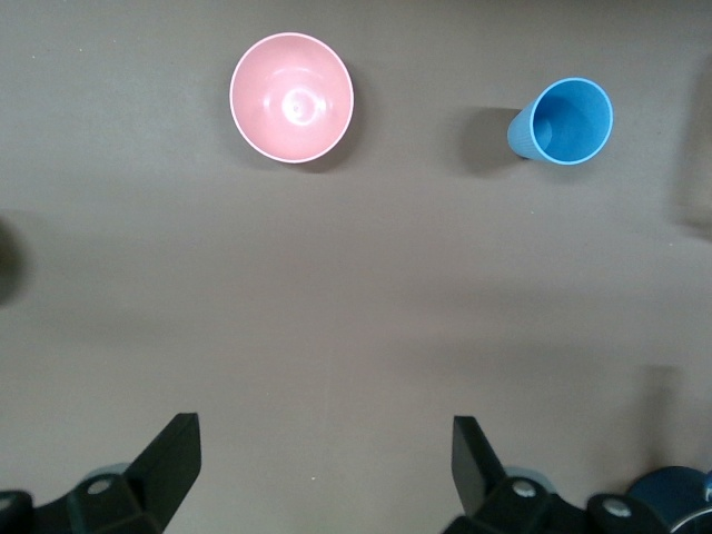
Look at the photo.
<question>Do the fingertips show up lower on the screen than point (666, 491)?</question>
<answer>No.</answer>
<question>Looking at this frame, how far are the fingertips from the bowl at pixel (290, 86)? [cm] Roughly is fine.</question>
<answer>Roughly 44 cm.</answer>
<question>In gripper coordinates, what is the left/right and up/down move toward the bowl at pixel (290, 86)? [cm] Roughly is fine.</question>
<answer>7 cm left, 23 cm up.</answer>
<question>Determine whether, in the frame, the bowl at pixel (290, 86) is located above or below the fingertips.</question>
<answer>Above.</answer>
